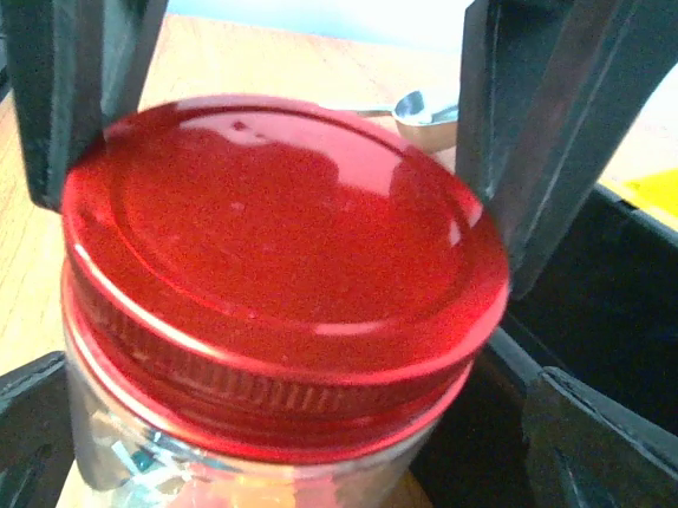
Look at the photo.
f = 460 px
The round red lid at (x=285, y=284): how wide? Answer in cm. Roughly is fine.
Around 5 centimetres
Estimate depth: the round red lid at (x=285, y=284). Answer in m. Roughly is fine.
Around 0.06 metres
